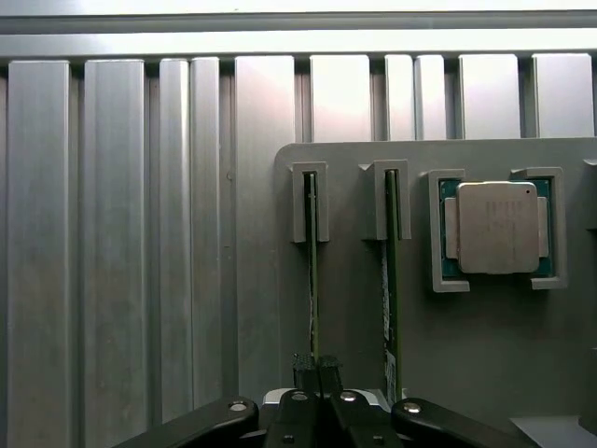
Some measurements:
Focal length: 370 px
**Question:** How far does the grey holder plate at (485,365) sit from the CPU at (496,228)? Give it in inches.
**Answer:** approximately 2.8in

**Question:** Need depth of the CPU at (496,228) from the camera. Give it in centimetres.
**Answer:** approximately 17.0cm

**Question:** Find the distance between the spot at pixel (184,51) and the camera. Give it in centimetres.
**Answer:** approximately 19.4cm

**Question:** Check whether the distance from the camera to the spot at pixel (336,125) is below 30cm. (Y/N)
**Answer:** Y

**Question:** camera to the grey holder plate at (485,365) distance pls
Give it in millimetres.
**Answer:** approximately 183mm

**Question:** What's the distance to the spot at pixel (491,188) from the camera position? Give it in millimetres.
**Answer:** approximately 171mm

